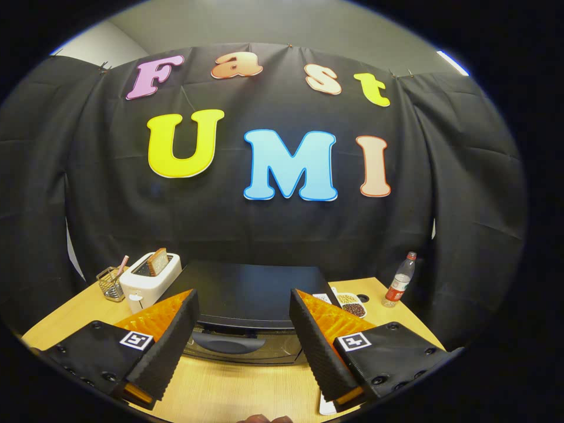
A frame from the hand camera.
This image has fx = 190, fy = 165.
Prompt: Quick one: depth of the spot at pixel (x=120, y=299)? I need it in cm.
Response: The camera is 34.8 centimetres from the spot at pixel (x=120, y=299).

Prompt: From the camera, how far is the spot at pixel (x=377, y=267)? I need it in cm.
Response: Roughly 80.3 centimetres from the viewpoint.

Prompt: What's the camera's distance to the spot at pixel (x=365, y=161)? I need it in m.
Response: It's 0.716 metres away.

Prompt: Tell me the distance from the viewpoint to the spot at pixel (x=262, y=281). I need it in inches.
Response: 14.3 inches or so.

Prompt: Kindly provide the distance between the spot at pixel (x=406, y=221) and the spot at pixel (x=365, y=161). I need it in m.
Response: It's about 0.374 metres.

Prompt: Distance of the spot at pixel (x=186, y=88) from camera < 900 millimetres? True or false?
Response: true

